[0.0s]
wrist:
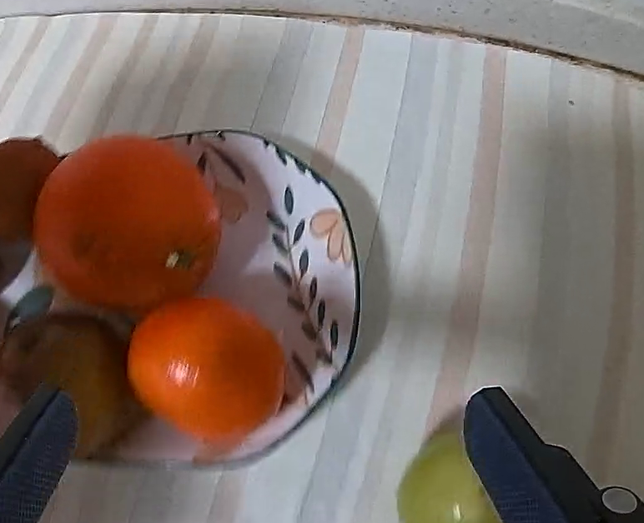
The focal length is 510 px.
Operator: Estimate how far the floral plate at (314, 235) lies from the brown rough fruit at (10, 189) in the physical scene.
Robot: 14.5 cm
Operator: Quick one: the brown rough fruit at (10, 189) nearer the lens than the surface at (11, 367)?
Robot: no
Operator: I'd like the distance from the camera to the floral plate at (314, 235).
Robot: 23.5 cm
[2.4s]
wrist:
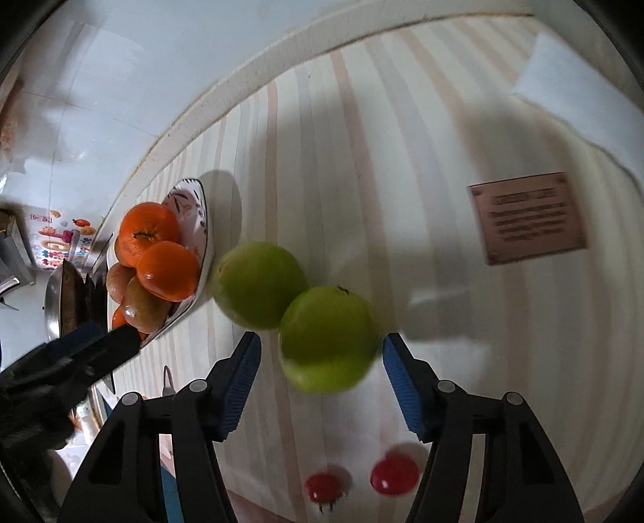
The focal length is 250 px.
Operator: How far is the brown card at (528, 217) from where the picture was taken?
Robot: 10.2 cm
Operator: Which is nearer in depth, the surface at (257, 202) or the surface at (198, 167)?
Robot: the surface at (257, 202)
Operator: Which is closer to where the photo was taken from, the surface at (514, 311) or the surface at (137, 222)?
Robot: the surface at (514, 311)
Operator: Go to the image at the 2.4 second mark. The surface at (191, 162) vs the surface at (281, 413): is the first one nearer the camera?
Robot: no
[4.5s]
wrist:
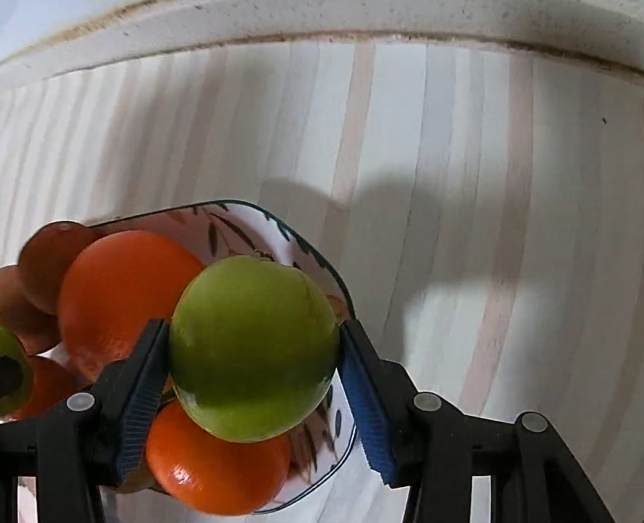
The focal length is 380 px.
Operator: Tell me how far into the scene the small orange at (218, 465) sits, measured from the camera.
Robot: 12.5 cm
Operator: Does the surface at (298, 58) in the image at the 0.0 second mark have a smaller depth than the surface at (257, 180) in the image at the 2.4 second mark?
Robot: no
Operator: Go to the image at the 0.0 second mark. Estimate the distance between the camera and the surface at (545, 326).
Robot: 23.1 cm
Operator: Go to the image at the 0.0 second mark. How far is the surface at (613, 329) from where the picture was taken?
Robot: 22.7 cm
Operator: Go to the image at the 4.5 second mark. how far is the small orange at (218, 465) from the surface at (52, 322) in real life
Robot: 15.5 cm
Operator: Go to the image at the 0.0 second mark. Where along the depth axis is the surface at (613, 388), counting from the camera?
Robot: 21.8 cm
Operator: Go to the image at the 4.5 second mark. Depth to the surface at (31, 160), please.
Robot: 27.5 cm
